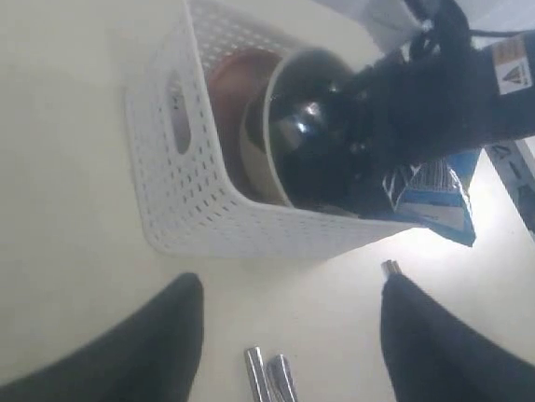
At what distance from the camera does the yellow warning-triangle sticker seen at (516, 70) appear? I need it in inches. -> Approximately 9 in
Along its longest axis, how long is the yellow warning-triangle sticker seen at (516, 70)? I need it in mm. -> Approximately 26 mm
